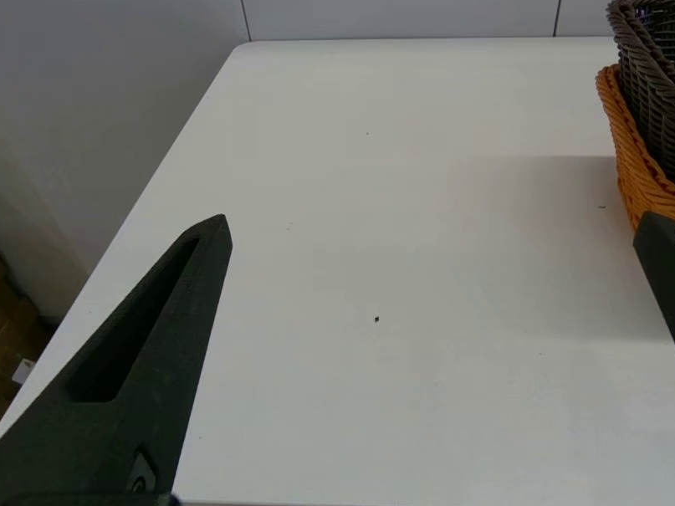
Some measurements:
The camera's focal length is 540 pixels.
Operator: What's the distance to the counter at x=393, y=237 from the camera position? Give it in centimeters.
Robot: 42.2
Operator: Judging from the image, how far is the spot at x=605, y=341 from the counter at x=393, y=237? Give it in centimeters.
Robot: 17.2
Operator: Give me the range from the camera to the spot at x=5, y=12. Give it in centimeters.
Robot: 73.9
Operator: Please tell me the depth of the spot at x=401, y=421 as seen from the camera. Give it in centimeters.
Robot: 31.0
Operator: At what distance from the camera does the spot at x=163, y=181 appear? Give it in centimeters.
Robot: 50.8
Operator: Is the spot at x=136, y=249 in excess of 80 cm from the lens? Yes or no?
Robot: No
